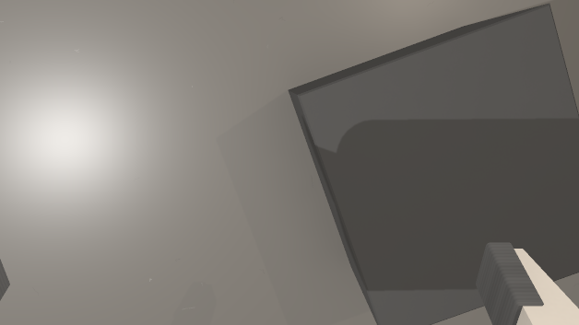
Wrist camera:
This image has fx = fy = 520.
The actual distance between the surface at (164, 118) and the box located at (450, 163) is close to 168 millimeters.
The actual distance between the surface at (206, 180) and the surface at (53, 311) is close to 126 millimeters.
The actual distance between the surface at (404, 236) and the surface at (57, 236) is close to 211 millimeters.
The actual distance between the surface at (88, 179) and the surface at (422, 80) is close to 204 millimeters.
Comparing the surface at (57, 236) with the box located at (450, 163), the nearer to the camera is the box located at (450, 163).
The depth at the surface at (164, 118) is 308 millimeters.
Along the camera's viewing axis, the surface at (88, 179) is 312 millimeters out.
